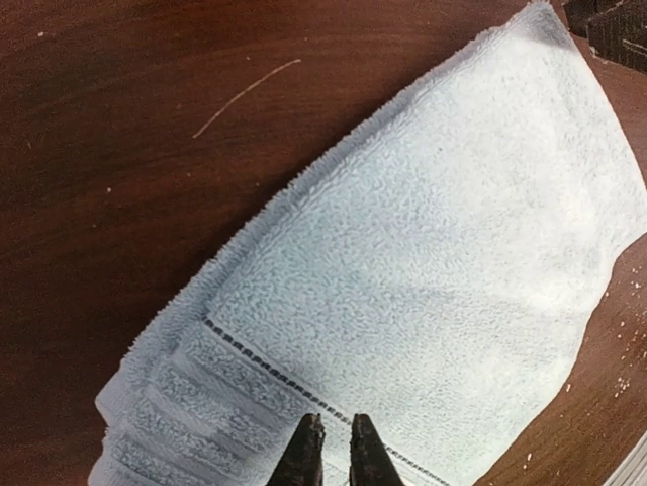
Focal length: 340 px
<question>The point at (586, 289) or the towel at (434, 253): which one is nearer the camera?</question>
<answer>Out of the point at (586, 289) and the towel at (434, 253), closest to the camera is the towel at (434, 253).</answer>
<question>From the camera's point of view, is the point at (348, 417) or the point at (532, 146) farther away?</question>
<answer>Comparing the point at (532, 146) with the point at (348, 417), the object at greater depth is the point at (532, 146).</answer>
<question>Please report the distance between the lens and the point at (457, 220).</question>
<answer>Looking through the camera, the point at (457, 220) is about 0.130 meters away.</answer>
<question>Any idea how far the point at (457, 220) is from the towel at (434, 253)?</question>
<answer>The actual distance between the point at (457, 220) and the towel at (434, 253) is close to 0.018 meters.</answer>
